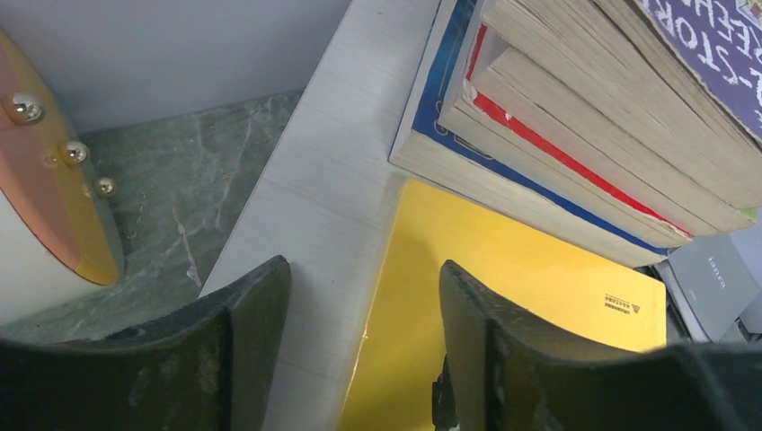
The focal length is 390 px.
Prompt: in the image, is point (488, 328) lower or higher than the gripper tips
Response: lower

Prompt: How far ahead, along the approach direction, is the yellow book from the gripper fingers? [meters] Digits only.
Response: 0.007

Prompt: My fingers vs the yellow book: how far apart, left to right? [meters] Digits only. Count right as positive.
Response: +0.098

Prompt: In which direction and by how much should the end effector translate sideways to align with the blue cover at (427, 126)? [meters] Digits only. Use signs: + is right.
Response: +0.025

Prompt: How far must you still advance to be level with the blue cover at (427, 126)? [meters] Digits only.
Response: 0.048

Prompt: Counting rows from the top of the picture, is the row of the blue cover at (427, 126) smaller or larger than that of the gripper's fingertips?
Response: smaller

